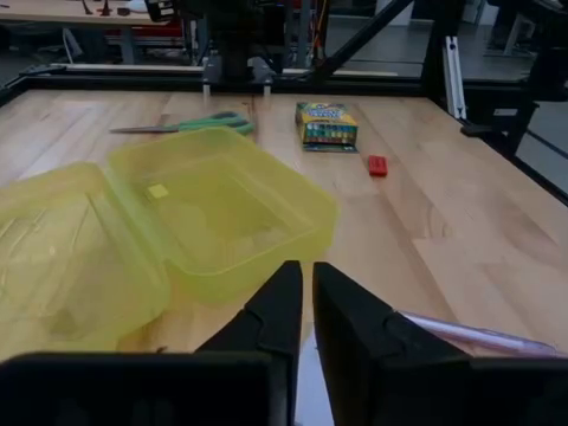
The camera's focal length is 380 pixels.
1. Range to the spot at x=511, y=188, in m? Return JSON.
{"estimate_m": 0.447}
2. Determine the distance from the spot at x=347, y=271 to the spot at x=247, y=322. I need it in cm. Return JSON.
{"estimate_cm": 24.4}
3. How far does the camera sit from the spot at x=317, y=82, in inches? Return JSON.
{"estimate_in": 28.9}
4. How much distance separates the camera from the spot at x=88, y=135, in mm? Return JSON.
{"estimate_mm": 535}
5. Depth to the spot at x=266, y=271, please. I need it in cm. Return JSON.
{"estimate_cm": 28.3}
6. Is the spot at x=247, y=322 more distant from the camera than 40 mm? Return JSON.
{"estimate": true}
